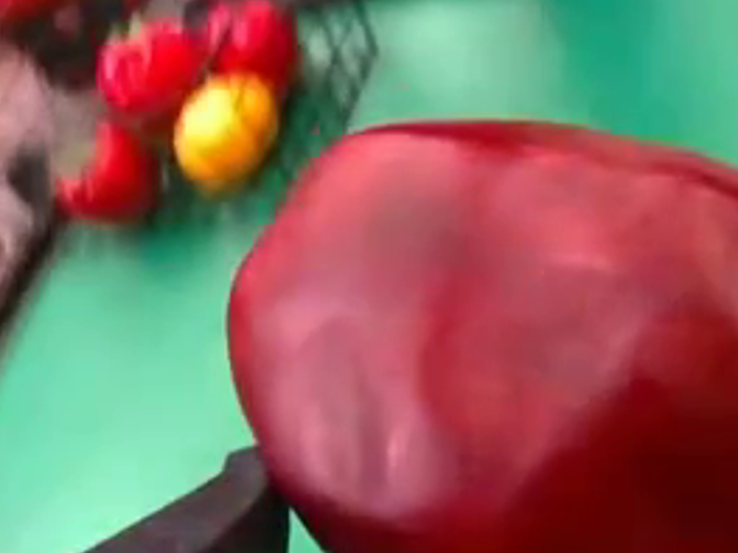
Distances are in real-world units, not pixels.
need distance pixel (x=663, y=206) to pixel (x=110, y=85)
roughly 58.2 cm
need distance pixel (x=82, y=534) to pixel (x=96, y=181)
roughly 23.5 cm
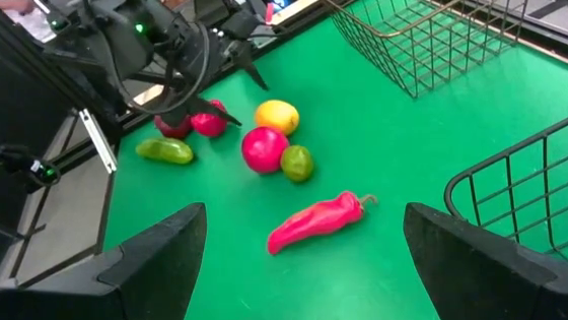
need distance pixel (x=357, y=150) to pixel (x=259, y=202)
roughly 15.6 cm
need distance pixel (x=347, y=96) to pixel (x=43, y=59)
roughly 59.8 cm
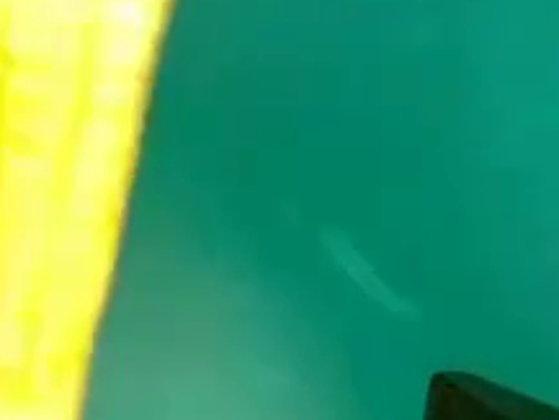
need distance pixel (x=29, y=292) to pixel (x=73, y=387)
roughly 2.2 cm
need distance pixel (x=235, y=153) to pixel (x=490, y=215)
roughly 4.8 cm
